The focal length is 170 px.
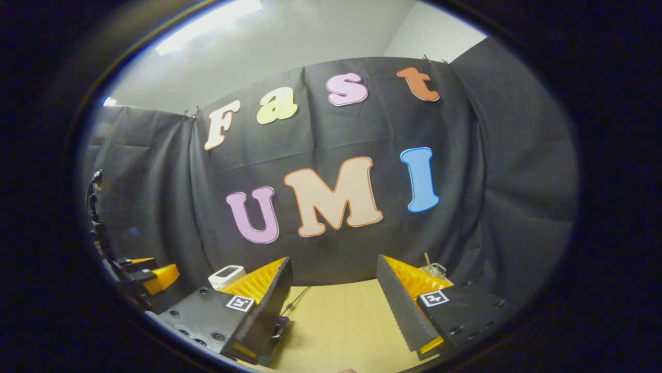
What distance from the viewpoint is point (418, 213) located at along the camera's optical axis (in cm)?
67.6

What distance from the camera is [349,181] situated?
68.7cm

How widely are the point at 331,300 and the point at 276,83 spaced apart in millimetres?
1232

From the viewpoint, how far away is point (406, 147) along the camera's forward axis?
646mm

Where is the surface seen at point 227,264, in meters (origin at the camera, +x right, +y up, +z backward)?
(-0.607, -0.491, -0.738)

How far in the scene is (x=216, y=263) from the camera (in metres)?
0.746

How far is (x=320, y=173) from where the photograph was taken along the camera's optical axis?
27.38 inches

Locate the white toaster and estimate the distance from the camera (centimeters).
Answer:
(226, 275), 60.0 centimeters

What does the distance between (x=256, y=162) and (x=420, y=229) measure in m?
0.841

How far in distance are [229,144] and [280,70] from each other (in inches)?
22.36

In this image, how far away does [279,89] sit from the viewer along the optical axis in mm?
675

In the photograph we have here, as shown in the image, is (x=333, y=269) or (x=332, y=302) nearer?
(x=332, y=302)

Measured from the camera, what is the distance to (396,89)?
1.997 feet

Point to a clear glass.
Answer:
(433, 269)

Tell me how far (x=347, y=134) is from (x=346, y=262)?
0.660 meters

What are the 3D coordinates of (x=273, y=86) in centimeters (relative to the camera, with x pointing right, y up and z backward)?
(-30.2, 61.7, -67.2)

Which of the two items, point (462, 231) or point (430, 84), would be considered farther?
point (462, 231)

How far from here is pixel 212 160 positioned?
0.718m
